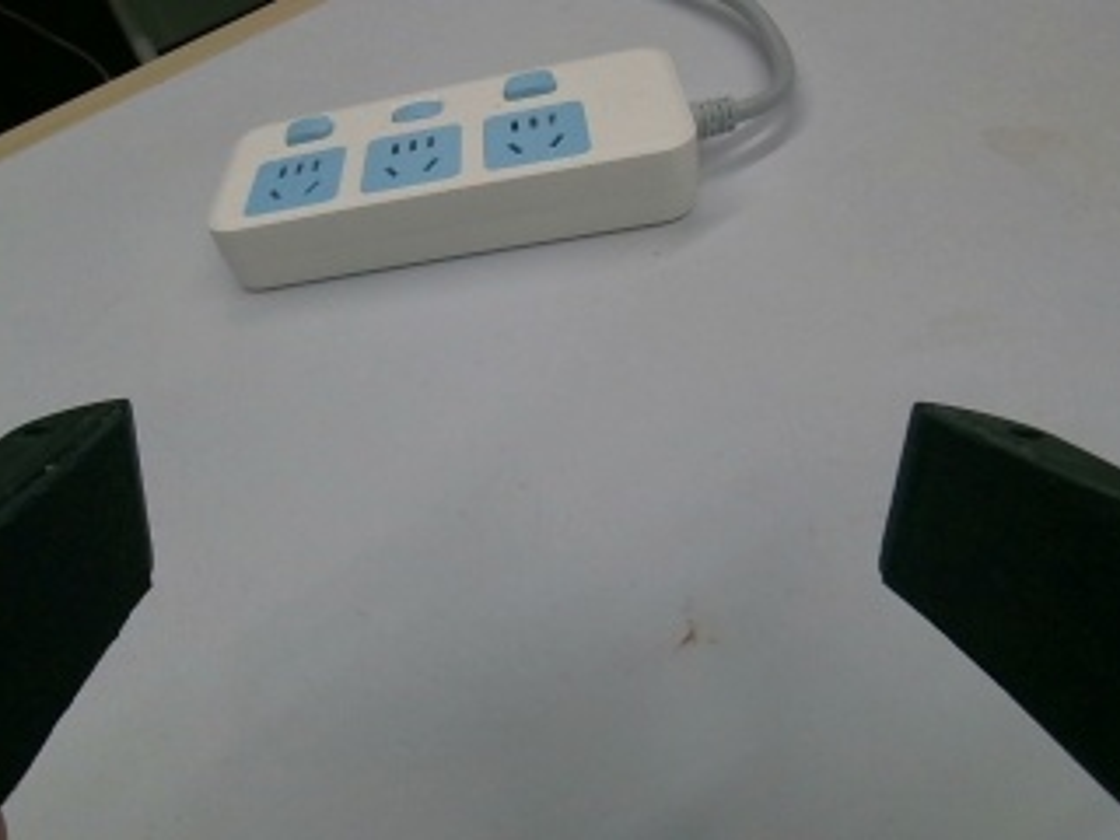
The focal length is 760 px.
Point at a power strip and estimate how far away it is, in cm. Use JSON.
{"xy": [533, 155], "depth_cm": 24.3}
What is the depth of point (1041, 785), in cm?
13.4
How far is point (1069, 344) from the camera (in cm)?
19.0
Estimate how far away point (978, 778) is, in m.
0.14
